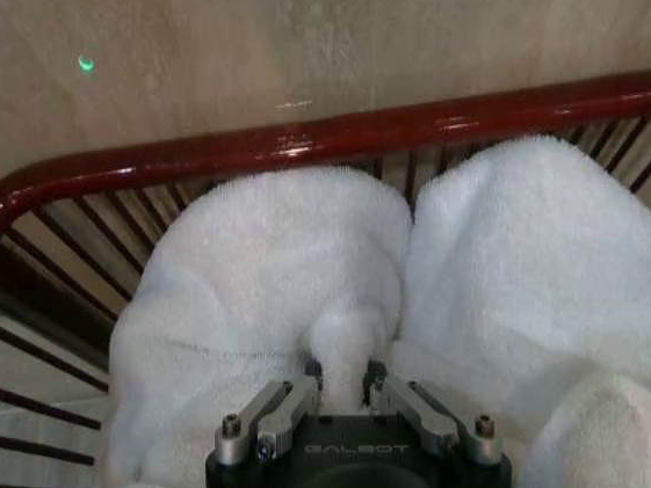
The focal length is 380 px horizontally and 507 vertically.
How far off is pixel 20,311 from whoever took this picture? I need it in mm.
Roughly 296 millimeters.
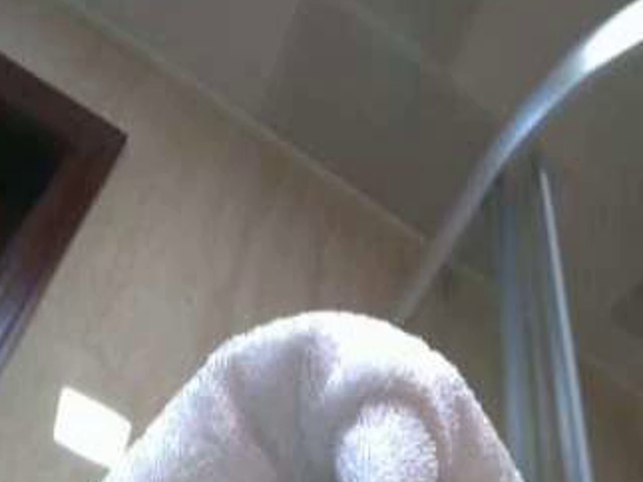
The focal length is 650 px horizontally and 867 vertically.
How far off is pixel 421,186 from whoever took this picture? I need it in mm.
Roughly 1461 millimeters.
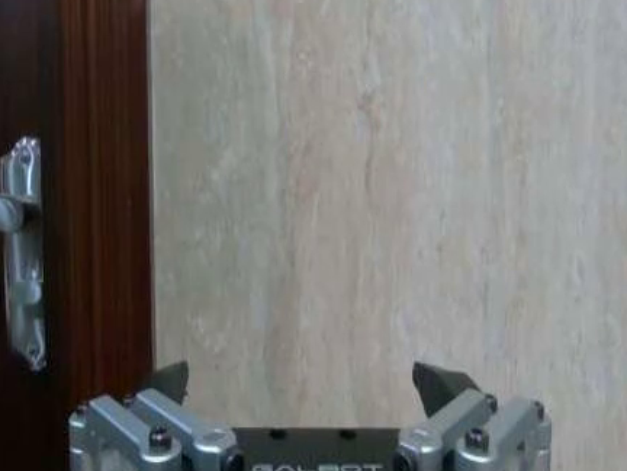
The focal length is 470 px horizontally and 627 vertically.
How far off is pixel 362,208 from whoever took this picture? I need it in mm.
Roughly 358 millimeters.
